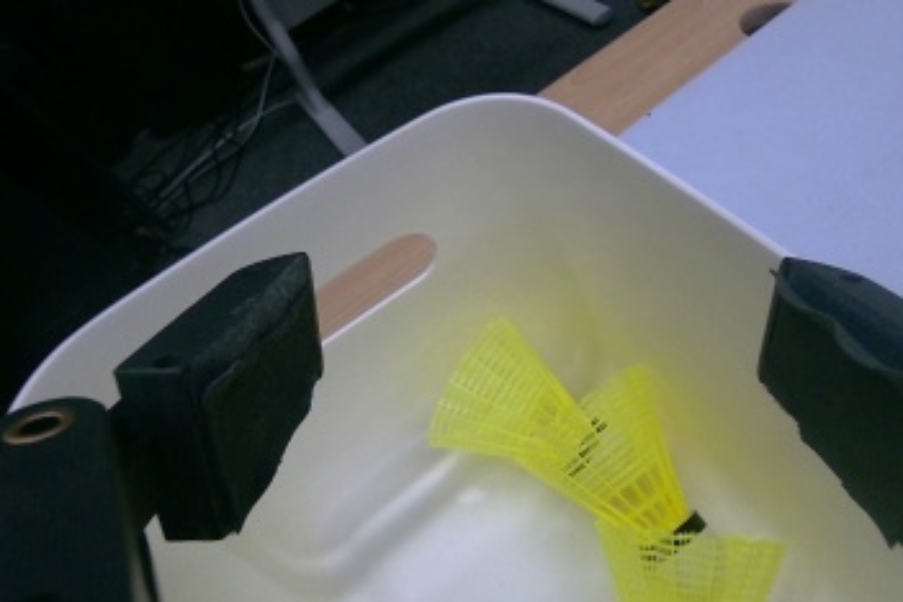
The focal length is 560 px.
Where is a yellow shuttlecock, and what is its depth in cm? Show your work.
Position in the image: (685, 572)
Endpoints: (610, 568), (769, 586)
Span in the image = sqrt((769 - 610)**2 + (586 - 568)**2) = 160 px
Actual span ~ 5.4 cm
Distance from the camera = focal length * actual span / span in the image = 560 * 5.4 / 160 = 18.9 cm
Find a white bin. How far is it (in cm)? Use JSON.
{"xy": [397, 528], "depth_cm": 25.4}
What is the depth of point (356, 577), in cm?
24.6
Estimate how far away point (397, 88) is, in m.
1.598
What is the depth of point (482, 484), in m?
0.258
